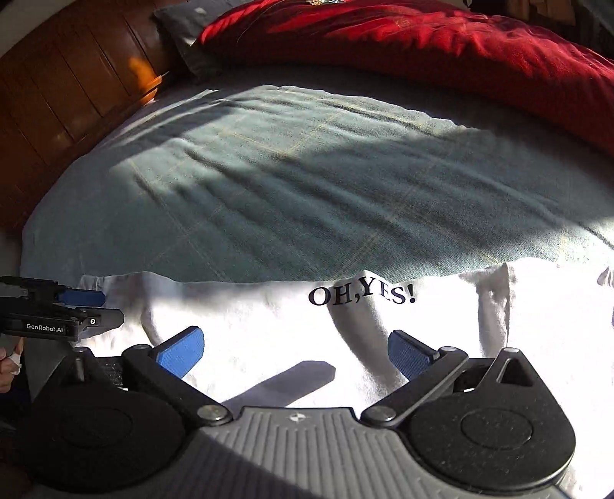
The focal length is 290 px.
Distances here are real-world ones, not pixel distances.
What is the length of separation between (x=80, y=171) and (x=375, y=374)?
2.741ft

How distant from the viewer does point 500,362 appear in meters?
0.070

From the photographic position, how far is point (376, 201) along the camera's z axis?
0.253m

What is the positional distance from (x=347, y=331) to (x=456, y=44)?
1.488 ft

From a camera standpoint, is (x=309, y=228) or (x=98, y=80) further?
(x=98, y=80)

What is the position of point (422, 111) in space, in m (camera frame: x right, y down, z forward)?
(0.173, -0.213, 0.332)

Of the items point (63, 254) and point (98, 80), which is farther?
point (98, 80)

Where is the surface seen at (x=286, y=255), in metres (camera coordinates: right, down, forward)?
(-0.011, -0.007, 0.242)

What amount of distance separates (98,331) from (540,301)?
0.395 meters

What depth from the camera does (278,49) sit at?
0.524 metres

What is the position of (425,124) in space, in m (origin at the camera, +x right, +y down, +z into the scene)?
(0.164, -0.181, 0.313)

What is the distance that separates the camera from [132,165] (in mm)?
452

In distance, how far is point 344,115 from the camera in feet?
1.182

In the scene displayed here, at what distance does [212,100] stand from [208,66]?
306 millimetres

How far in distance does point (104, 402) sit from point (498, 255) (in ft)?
0.832

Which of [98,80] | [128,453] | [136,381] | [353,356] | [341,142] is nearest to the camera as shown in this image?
[128,453]

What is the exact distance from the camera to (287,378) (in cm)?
18.0

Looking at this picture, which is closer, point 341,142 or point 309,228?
point 309,228

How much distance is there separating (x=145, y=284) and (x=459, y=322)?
0.270 metres

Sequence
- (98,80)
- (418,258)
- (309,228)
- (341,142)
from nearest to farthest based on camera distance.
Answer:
1. (418,258)
2. (309,228)
3. (341,142)
4. (98,80)

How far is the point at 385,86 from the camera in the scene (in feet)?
1.291

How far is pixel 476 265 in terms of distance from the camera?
192 millimetres

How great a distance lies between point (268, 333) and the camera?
8.03 inches
